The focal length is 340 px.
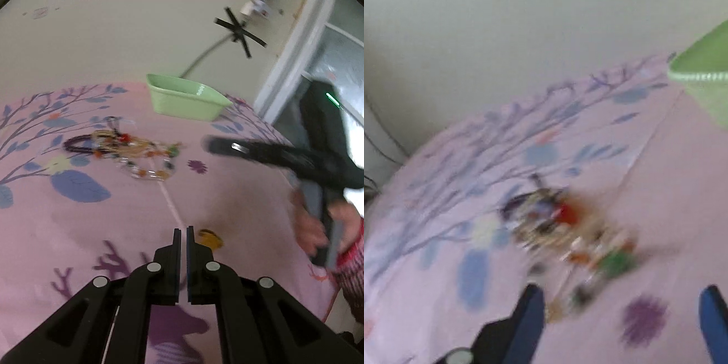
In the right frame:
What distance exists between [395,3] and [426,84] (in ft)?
0.597

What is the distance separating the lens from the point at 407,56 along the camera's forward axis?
59.1 cm

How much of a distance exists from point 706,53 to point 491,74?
1.220ft

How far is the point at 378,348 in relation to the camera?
26.6 centimetres

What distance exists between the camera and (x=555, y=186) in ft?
0.926

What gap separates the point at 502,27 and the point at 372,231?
38.3cm

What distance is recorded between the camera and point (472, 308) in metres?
0.226

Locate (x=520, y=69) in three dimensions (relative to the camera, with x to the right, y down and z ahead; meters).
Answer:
(-0.044, -0.170, 0.496)

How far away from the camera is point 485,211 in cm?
32.4

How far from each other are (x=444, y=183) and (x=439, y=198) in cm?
4.5

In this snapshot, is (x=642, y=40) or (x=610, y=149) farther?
(x=642, y=40)

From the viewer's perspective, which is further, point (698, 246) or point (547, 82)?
point (547, 82)

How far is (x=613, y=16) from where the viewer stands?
360mm

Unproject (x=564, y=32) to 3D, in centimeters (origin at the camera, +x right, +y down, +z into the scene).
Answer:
(1.6, -19.5, 41.1)

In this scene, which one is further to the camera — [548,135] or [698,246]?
[548,135]

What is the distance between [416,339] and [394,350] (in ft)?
0.114

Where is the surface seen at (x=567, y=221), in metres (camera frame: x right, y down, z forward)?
(0.014, 0.027, 0.228)

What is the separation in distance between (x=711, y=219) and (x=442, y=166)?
0.447 m

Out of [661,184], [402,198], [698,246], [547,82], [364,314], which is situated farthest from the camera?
[402,198]

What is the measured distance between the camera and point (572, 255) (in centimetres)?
20.6

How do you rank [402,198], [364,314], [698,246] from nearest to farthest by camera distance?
1. [698,246]
2. [364,314]
3. [402,198]

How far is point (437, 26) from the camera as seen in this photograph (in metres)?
0.500

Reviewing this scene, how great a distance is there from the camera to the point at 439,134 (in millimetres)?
722
